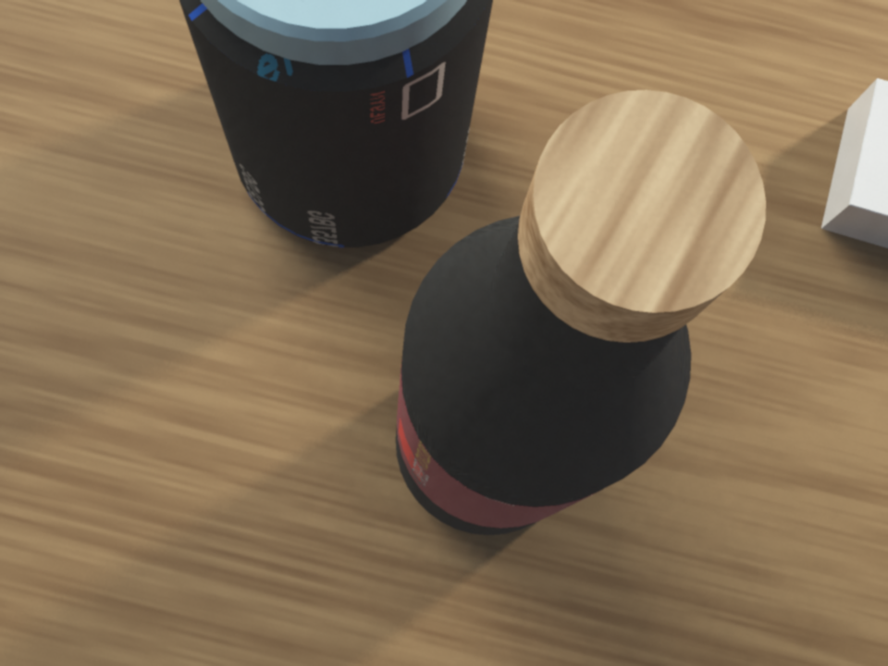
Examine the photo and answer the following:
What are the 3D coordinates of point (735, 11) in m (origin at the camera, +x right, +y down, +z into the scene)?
(0.105, -0.115, 0.411)

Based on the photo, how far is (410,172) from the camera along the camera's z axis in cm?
32.5

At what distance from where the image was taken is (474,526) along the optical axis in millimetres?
336

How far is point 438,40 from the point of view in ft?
0.86

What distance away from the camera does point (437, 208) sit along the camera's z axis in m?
0.38

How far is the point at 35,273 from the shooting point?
376mm

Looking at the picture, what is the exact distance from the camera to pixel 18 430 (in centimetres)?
36.4

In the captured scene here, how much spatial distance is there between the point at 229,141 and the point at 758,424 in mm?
192

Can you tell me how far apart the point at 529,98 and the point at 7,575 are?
0.23 m

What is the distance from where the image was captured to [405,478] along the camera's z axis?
1.171ft

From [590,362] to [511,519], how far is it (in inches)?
4.93

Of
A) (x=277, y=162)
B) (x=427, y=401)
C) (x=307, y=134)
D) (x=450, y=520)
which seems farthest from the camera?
(x=450, y=520)

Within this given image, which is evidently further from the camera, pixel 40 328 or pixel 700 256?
pixel 40 328

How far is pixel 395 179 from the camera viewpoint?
0.33 m

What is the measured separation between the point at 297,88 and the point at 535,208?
0.13 meters

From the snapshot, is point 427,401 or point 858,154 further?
point 858,154

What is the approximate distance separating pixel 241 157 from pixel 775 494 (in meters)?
0.20

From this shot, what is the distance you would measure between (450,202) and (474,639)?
14.4 cm

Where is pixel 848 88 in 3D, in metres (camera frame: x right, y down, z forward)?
(0.143, -0.087, 0.406)

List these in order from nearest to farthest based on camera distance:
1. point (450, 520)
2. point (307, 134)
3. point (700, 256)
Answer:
point (700, 256), point (307, 134), point (450, 520)

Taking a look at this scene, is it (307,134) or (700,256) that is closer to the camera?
(700,256)

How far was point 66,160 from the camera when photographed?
0.39m

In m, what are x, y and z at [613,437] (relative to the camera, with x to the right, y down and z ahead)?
(0.031, 0.019, 0.213)
